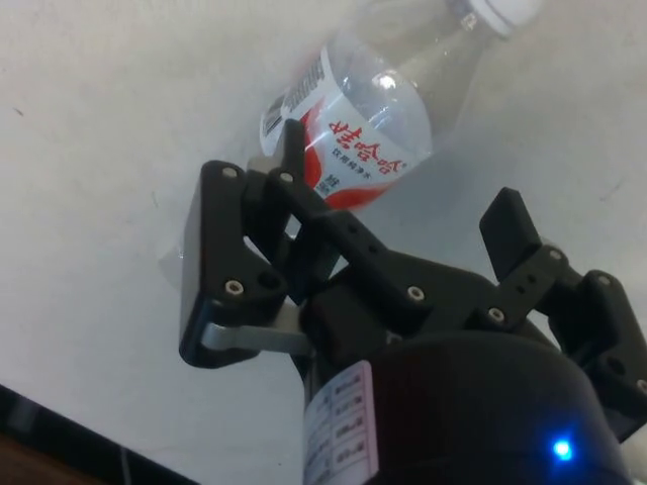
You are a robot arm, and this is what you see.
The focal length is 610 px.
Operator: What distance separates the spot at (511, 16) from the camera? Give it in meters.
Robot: Close to 0.227 meters.
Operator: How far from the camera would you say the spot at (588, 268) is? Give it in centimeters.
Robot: Around 39.2 centimeters.
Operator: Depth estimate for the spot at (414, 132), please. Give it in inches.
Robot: Somewhere near 10.0 inches.
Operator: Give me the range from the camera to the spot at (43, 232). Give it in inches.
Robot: I'd say 15.8 inches.
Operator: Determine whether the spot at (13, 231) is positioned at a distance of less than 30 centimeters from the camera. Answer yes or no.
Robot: no
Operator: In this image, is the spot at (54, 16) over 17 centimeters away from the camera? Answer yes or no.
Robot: yes
